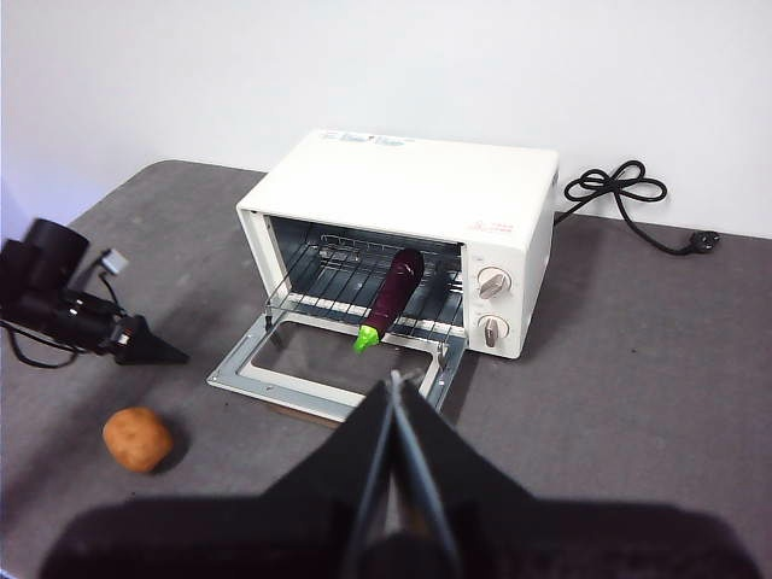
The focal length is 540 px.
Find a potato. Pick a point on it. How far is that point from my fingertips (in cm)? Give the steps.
Where the fingertips would meet: pixel (400, 418), depth: about 12.3 cm
Potato: pixel (138, 439), depth: about 61.2 cm
Ahead = object depth - fingertip depth = 61.2 - 12.3 = 48.9 cm
Right of the fingertips: about -29.0 cm
Down from the fingertips: about 14.0 cm
Straight-line distance = sqrt(ahead^2 + right^2 + down^2) = sqrt(48.9^2 + (-29.0)^2 + 14.0^2) = 58.6 cm
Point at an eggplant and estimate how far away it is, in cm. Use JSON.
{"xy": [405, 270], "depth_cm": 67.9}
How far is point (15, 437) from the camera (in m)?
0.69
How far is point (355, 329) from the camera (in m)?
0.73
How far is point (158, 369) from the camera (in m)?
0.75
